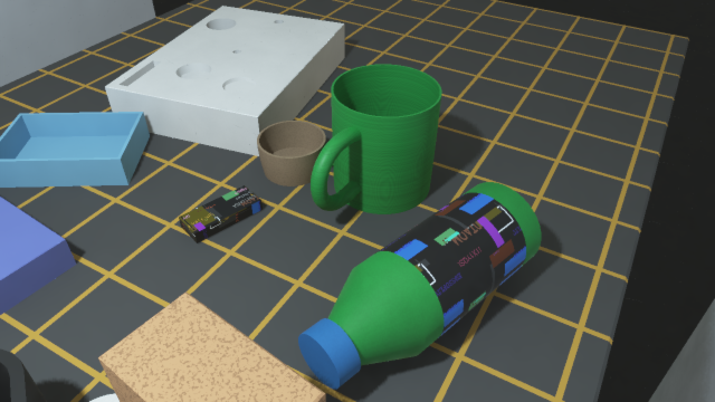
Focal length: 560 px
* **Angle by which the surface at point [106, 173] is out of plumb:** 0°
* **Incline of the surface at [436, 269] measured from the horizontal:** 27°
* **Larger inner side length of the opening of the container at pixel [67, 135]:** 0.090m
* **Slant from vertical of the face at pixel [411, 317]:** 34°
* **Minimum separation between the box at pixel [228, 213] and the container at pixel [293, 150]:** 0.022m
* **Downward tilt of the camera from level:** 40°
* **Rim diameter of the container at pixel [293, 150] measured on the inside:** 0.046m
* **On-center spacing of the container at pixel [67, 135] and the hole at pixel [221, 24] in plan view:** 0.195m
